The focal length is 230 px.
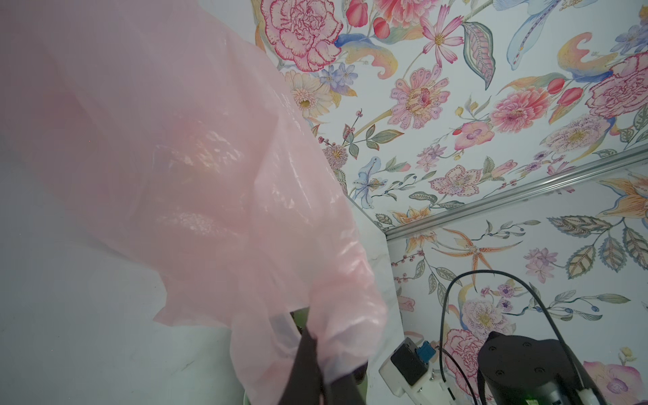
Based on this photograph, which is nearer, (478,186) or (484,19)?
(484,19)

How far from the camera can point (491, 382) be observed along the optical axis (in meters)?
0.195

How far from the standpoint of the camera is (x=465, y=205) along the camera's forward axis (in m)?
0.834

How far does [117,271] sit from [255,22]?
0.424 metres

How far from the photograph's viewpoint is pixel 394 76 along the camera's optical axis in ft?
1.643

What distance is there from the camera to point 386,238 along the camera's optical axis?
3.182 feet

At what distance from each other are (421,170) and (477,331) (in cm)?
47.9

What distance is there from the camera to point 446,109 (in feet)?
1.837

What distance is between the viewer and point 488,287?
70.7 centimetres

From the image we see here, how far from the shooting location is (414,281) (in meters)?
0.843

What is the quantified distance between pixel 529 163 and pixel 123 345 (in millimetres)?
961

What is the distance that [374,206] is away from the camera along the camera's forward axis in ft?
2.817

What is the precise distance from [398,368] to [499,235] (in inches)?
28.12

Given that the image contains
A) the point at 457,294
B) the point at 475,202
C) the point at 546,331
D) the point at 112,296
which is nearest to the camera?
the point at 112,296

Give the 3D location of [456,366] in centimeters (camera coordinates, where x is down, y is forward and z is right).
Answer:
(46.3, 66.6, 39.9)

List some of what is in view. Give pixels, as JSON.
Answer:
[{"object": "pale pink plastic bag", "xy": [175, 157]}]

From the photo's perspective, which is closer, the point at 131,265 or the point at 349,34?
the point at 131,265

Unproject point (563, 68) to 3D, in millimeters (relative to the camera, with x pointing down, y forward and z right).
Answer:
(-257, 485, 519)
